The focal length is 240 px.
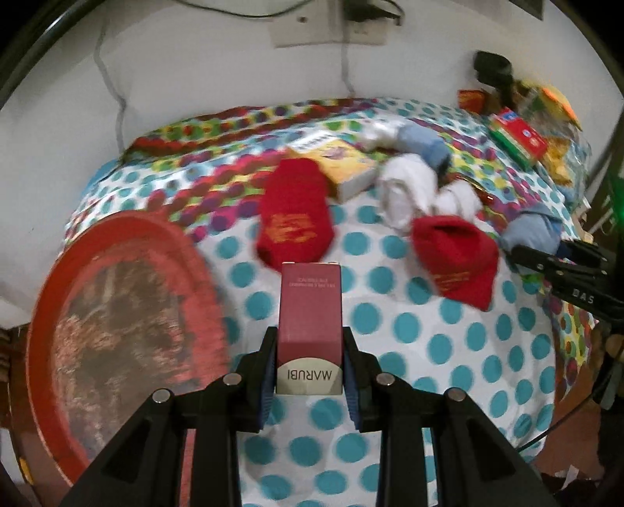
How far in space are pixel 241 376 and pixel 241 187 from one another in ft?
0.72

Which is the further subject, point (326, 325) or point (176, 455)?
point (326, 325)

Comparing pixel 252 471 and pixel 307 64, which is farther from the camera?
pixel 307 64

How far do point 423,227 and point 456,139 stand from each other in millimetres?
270

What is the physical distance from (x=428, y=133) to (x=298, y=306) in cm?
22.5

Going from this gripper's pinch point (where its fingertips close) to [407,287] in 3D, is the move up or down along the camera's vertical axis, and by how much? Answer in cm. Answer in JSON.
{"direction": "up", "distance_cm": 2.0}

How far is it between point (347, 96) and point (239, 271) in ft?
1.12

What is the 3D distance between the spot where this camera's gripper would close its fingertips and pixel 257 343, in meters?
0.06

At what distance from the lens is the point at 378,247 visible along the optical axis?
0.663ft

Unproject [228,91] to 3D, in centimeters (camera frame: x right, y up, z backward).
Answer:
(-12.2, 27.2, -27.7)

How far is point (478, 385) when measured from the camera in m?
0.14

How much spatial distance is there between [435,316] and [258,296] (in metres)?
0.14

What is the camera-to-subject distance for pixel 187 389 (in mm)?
155

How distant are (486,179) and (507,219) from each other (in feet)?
0.23

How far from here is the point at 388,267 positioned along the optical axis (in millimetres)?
193

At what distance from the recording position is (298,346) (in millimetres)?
99

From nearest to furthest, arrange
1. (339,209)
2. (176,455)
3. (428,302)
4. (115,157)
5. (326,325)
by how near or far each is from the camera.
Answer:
(176,455), (326,325), (428,302), (339,209), (115,157)

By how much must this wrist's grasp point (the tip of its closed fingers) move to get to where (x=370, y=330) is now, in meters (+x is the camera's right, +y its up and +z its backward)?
(0.047, -0.011, -0.040)

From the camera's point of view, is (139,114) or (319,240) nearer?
(319,240)

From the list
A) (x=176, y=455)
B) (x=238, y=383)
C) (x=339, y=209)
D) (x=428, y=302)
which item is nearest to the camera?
(x=176, y=455)

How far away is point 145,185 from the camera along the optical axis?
0.26 meters

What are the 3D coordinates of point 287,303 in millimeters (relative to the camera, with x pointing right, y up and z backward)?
(-9, -16, -109)

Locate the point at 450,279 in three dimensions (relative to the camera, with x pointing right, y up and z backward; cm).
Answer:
(10.4, -0.7, -15.3)

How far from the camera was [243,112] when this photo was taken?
0.31 metres

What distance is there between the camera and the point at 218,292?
0.631 ft

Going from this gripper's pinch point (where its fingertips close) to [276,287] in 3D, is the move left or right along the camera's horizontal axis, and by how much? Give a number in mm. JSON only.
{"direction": "left", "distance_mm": 25}

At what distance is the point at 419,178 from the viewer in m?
0.18
